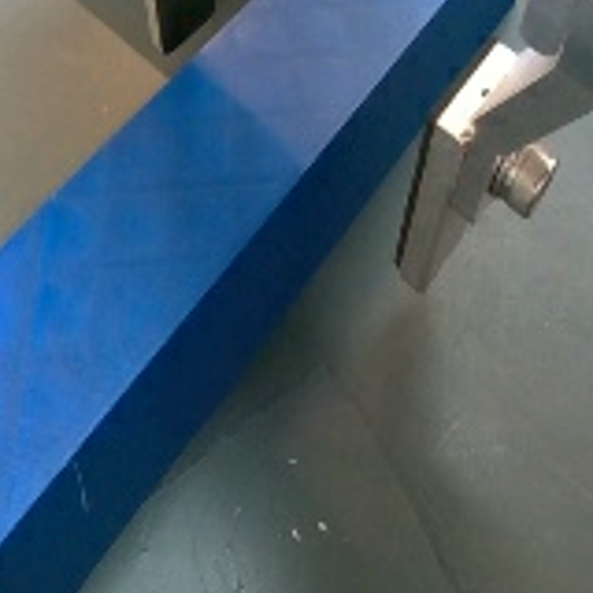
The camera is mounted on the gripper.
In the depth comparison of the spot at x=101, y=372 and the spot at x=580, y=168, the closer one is the spot at x=101, y=372.
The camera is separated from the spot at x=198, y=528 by 0.126 meters.
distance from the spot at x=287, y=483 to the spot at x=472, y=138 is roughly 0.067 meters
